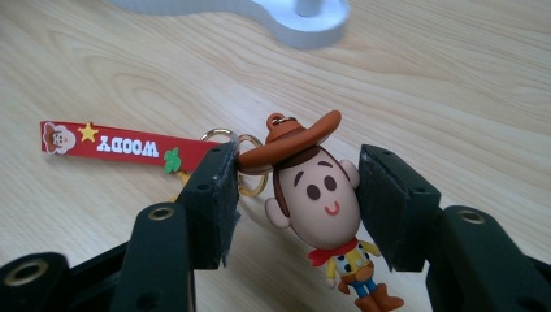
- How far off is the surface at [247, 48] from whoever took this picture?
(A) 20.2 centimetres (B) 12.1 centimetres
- A
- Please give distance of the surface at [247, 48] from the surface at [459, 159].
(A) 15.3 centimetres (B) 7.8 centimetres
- A
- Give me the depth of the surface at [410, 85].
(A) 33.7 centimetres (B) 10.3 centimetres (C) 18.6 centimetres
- C
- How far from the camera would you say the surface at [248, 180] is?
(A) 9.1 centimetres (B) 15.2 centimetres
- B
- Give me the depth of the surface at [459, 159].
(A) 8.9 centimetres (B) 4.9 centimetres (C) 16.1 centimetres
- C
